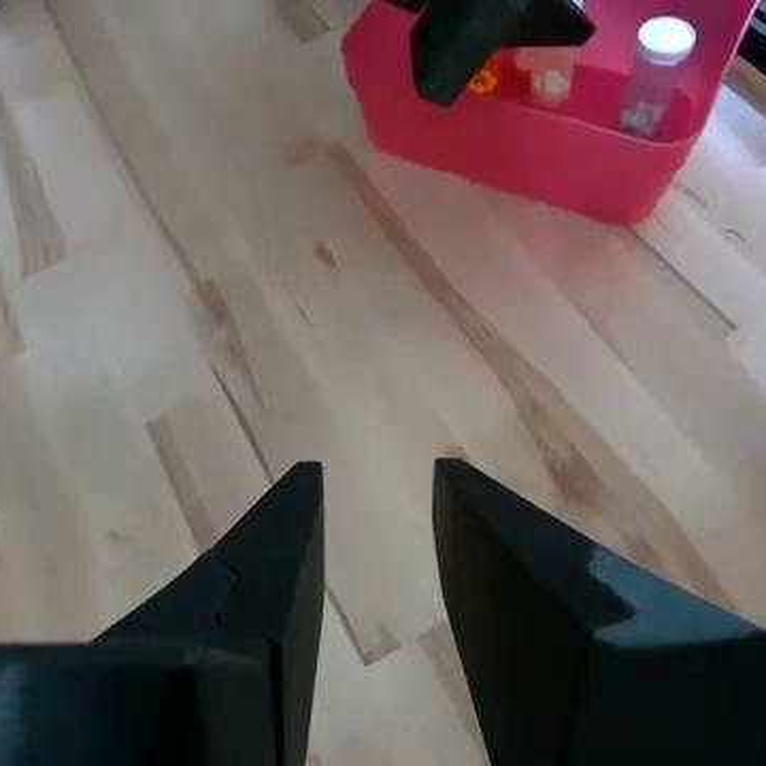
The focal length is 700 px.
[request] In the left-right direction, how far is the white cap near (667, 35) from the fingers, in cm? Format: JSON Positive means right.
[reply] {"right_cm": 16}
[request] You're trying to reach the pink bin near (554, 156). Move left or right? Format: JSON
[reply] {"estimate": "right"}
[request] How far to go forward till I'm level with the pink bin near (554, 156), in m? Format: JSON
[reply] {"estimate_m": 0.27}
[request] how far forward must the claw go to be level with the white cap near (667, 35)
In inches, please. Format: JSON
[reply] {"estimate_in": 11}
